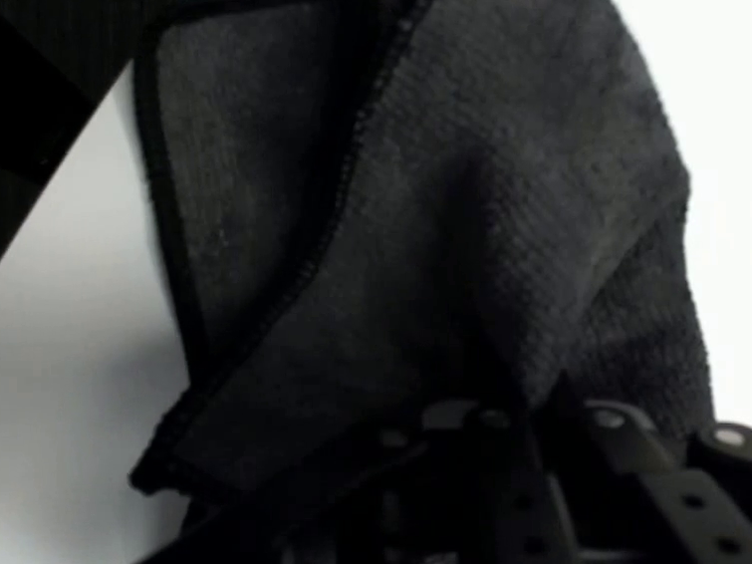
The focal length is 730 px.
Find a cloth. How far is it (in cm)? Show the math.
Location: (418, 171)
Endpoints: (161, 239), (688, 184)
Apparent size = √((688 - 161)² + (239 - 184)²) = 530 px
Actual size ≈ 11.8 cm
Distance = focal length · actual size / apparent size = 730 · 11.8 / 530 = 16.3 cm
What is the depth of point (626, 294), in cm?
14.7
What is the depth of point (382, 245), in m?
0.155
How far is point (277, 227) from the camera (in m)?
0.172
